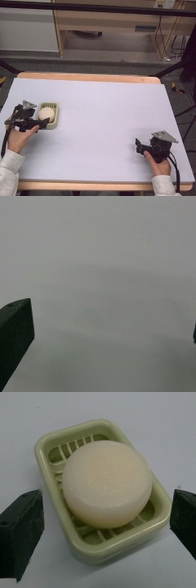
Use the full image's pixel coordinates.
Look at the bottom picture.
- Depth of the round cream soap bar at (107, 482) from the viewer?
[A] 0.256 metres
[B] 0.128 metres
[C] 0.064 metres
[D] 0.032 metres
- B
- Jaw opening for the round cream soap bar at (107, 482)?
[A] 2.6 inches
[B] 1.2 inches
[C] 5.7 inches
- A
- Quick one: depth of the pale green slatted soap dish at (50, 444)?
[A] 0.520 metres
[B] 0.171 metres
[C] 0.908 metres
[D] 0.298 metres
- B
